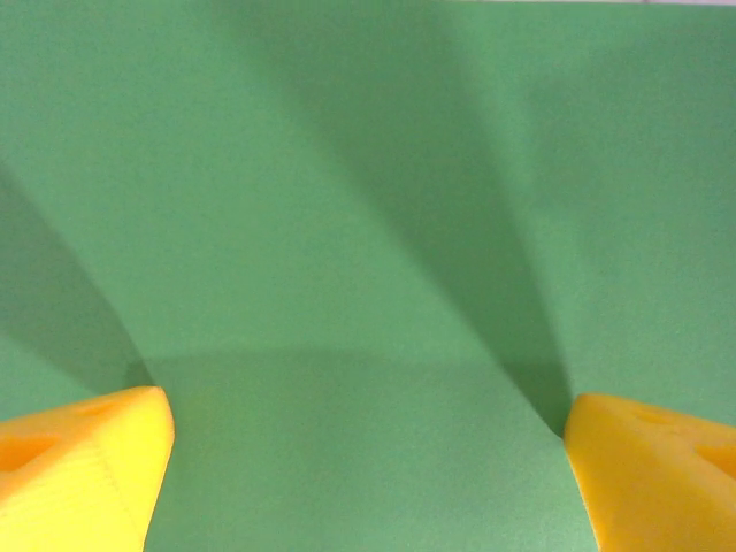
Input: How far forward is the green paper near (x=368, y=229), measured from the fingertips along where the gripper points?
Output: about 1.2 cm
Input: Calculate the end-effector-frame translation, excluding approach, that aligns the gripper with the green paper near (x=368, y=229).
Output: left: 0.1 cm and up: 3.7 cm
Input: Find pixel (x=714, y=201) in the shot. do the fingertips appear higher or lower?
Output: lower
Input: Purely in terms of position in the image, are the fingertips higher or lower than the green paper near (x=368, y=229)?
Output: lower
